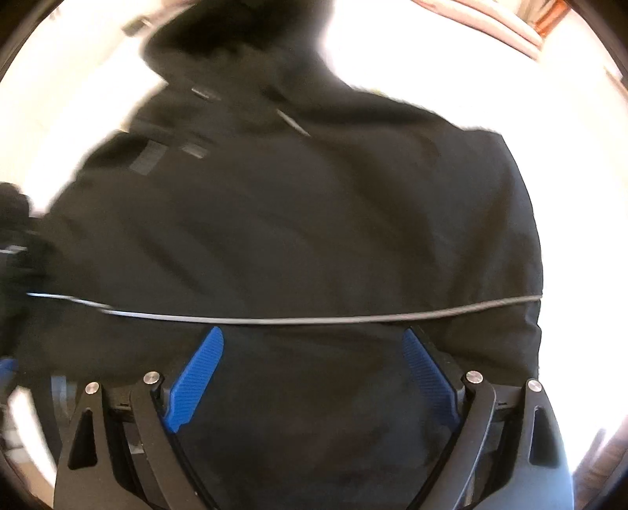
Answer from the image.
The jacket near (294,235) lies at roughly 0.175 m from the camera.
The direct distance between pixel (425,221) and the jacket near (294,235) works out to 0.103 m.
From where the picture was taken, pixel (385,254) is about 0.168 m away.
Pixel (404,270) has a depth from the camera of 0.164 m.
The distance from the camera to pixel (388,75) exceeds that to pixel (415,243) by 0.102 m.
